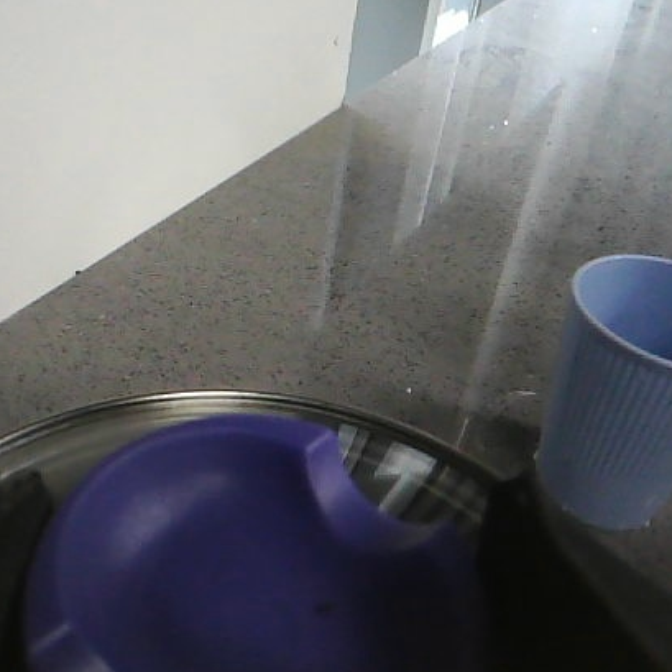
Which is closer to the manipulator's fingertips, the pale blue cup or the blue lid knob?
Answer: The blue lid knob.
